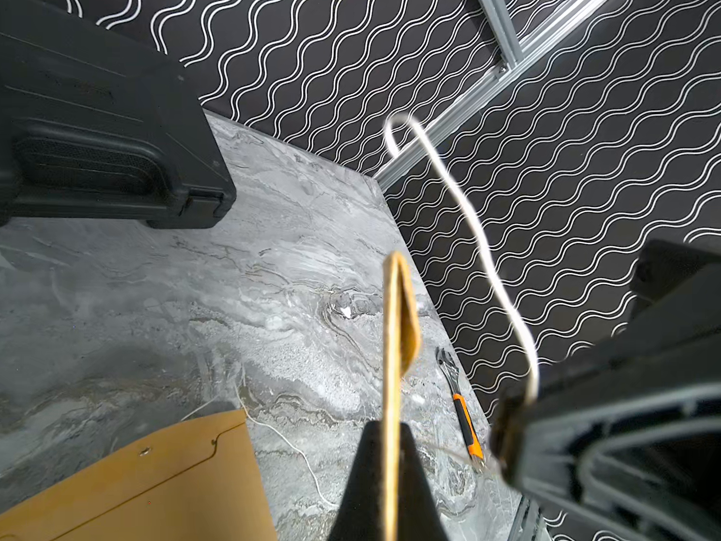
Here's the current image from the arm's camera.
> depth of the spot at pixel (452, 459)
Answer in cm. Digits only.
51.0
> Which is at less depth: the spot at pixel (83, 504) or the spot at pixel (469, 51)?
spot at pixel (83, 504)
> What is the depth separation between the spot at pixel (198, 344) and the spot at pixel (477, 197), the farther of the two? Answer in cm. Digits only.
39.3
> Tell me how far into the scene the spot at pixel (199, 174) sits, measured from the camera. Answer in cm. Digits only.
32.4
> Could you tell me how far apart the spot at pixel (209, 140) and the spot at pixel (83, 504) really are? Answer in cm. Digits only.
29.4
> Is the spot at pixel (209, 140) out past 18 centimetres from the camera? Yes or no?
yes
